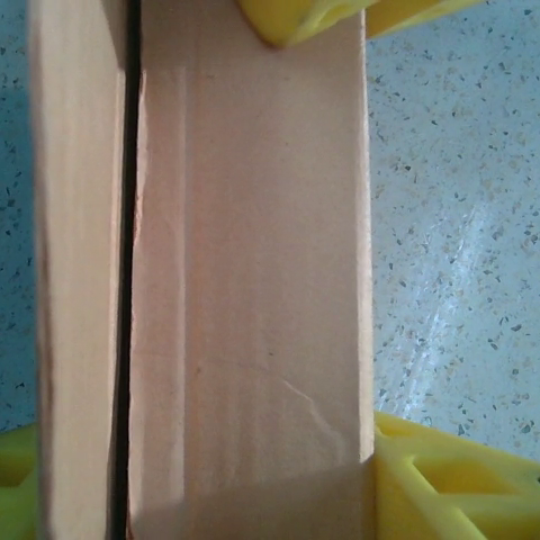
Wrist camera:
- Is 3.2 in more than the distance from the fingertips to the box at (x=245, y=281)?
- yes
